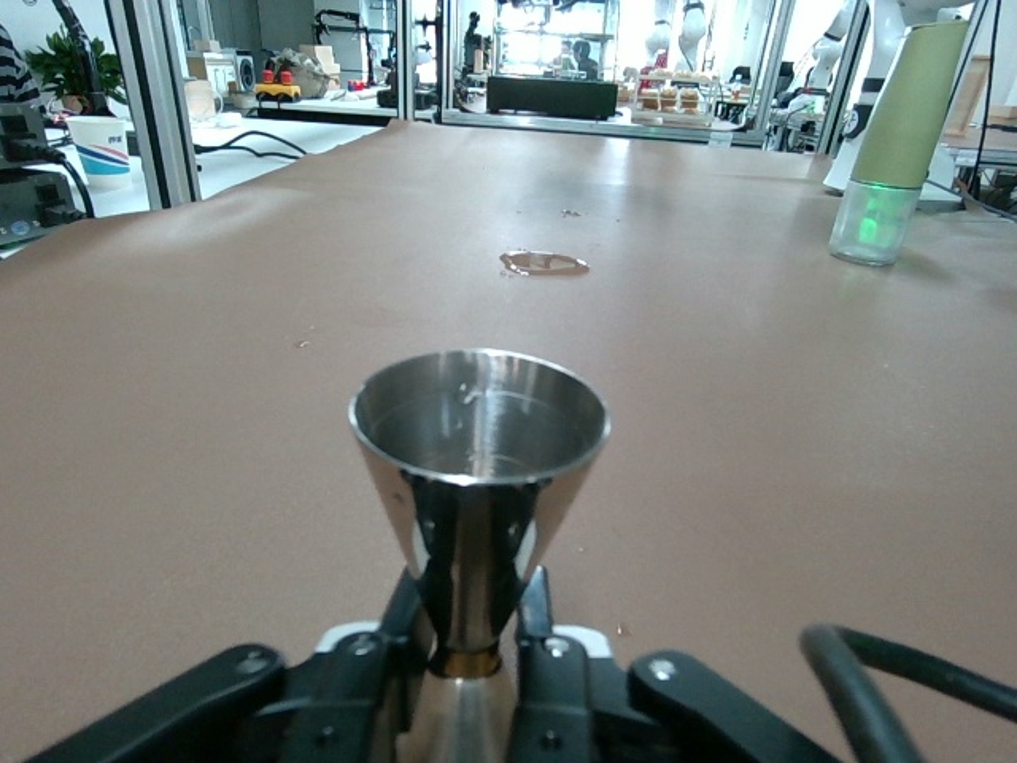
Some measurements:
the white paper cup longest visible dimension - 8.9 cm
